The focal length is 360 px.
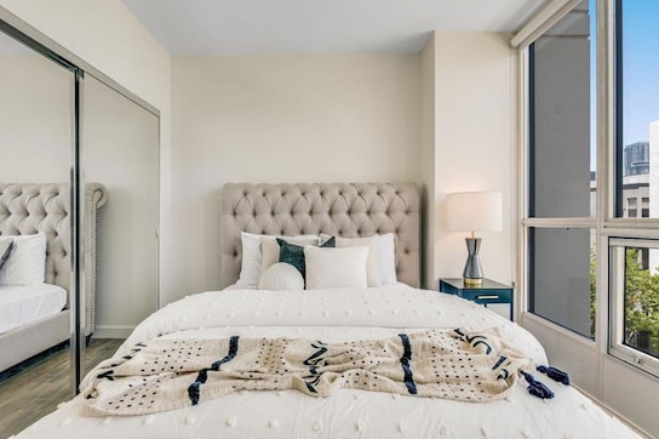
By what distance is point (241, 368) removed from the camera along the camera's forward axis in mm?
1245

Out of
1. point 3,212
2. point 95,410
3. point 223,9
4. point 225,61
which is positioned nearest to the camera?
point 95,410

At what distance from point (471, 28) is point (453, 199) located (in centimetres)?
139

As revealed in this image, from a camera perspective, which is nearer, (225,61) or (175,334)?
(175,334)

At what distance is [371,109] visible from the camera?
3213mm

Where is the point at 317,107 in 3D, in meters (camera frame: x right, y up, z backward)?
(-0.11, 1.01, -3.20)

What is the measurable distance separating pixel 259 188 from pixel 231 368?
2.01 meters

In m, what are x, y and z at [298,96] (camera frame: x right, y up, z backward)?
(-0.28, 1.10, -3.19)

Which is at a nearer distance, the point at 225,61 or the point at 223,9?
the point at 223,9

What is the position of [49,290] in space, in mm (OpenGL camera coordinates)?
(-1453, -367, -1807)

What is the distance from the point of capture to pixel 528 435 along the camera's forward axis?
963 mm

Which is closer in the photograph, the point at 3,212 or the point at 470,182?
the point at 3,212

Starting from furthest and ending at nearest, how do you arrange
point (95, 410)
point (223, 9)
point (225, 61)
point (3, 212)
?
point (225, 61) → point (223, 9) → point (3, 212) → point (95, 410)

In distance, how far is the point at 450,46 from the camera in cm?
290

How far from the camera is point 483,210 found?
101 inches

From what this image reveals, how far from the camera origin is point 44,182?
1.77 m

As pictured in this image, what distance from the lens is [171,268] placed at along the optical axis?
320 cm

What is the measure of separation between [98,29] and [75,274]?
4.94ft

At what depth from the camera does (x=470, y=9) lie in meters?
2.59

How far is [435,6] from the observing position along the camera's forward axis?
2.55m

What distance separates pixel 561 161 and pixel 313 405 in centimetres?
252

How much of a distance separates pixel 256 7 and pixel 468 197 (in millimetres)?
2032

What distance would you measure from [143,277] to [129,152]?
0.96 meters
